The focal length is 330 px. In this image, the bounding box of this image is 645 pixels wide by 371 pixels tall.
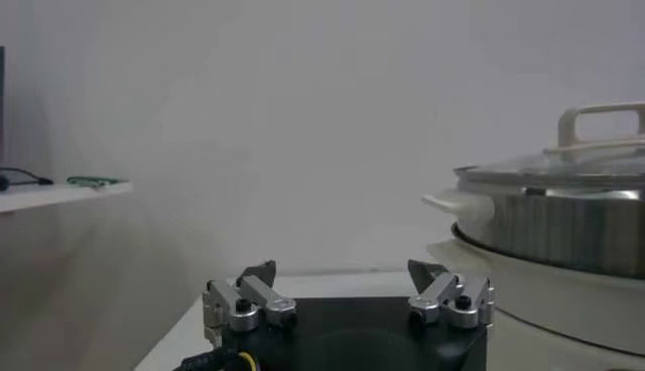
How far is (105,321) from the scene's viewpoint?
27.24 inches

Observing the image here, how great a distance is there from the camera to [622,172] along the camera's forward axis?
233 millimetres

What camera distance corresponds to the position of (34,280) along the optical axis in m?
0.682

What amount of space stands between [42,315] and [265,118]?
0.624m

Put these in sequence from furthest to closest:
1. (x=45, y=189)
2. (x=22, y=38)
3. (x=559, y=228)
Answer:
(x=22, y=38) → (x=45, y=189) → (x=559, y=228)

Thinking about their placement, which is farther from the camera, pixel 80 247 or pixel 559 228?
pixel 80 247

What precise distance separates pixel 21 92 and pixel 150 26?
29.0 centimetres

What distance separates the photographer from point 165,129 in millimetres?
660

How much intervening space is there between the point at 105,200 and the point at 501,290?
718 mm

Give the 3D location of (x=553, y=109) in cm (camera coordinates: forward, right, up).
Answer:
(66.1, 46.0, 16.0)

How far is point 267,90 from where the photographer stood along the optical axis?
65.3 cm

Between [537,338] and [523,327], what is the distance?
0.043ft

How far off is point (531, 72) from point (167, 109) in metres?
0.728

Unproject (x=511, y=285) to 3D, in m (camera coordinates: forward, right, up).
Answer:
(0.292, 0.165, -0.086)

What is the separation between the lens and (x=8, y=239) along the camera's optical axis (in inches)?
26.56

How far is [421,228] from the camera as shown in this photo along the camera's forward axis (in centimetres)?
68.2

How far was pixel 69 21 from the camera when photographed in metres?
0.639

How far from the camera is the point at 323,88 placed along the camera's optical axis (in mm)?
653

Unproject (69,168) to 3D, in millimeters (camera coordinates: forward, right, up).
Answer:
(665, -521, 40)

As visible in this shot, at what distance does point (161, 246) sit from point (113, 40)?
41.8 centimetres

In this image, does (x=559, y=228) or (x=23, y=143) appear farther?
(x=23, y=143)

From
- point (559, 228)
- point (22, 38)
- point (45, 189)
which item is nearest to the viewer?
point (559, 228)
